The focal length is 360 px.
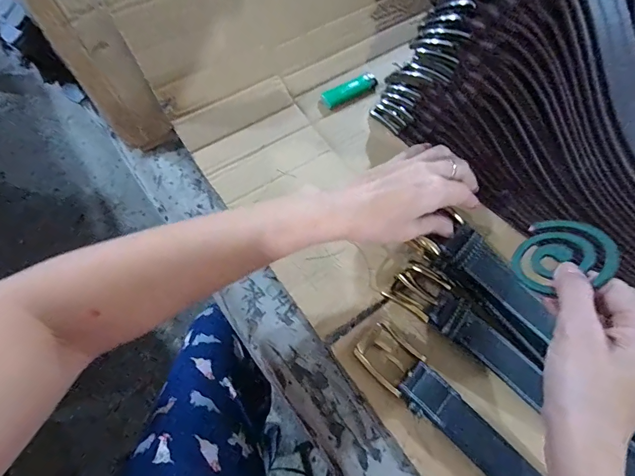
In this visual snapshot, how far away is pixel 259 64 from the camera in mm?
449

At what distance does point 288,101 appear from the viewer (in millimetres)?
465

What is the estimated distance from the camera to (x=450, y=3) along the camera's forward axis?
33.1 centimetres

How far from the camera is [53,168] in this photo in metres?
1.375

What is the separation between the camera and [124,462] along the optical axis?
41.6cm

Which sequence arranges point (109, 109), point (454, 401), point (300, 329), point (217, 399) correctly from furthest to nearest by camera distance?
point (217, 399) → point (109, 109) → point (300, 329) → point (454, 401)

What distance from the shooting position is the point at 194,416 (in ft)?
1.425

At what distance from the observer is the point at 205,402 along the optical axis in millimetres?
448

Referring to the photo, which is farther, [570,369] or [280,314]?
[280,314]

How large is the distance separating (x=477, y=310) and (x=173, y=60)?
0.421 m

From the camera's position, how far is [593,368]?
21.0cm

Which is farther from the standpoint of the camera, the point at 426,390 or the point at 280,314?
the point at 280,314

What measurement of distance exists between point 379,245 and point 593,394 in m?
0.220

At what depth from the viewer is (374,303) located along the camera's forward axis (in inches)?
14.11

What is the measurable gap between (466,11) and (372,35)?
20.5 centimetres

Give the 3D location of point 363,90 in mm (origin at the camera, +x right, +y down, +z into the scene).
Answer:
(62, -198, 480)

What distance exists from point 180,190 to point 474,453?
1.262 ft

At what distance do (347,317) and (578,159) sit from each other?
0.266 meters

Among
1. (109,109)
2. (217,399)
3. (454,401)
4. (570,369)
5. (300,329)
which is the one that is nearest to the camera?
(570,369)

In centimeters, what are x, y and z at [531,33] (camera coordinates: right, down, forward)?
(18.2, -17.4, 30.5)

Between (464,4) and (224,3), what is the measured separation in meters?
0.259

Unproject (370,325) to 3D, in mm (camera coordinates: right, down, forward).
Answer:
(51, 84, 343)

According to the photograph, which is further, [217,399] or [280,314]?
[217,399]
